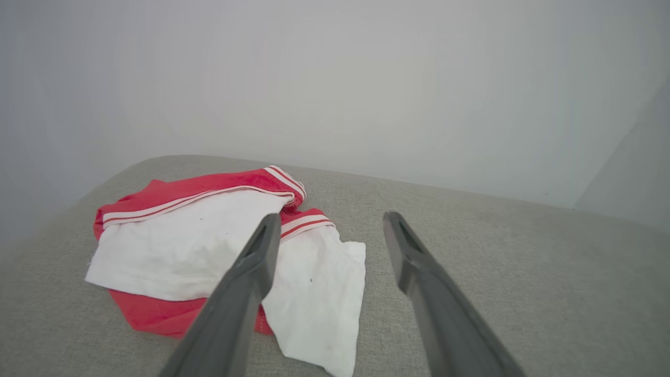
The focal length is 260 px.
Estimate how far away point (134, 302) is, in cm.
19.5
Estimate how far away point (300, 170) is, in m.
0.445
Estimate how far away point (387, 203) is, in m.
0.378
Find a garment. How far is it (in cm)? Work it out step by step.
Pixel: (173, 232)
Endpoints: (95, 221), (363, 285)
Span in the image = sqrt((363 - 95)**2 + (285 - 221)**2) = 276 px
Actual span ~ 24.5 cm
Distance = focal length * actual span / span in the image = 260 * 24.5 / 276 = 23.1 cm
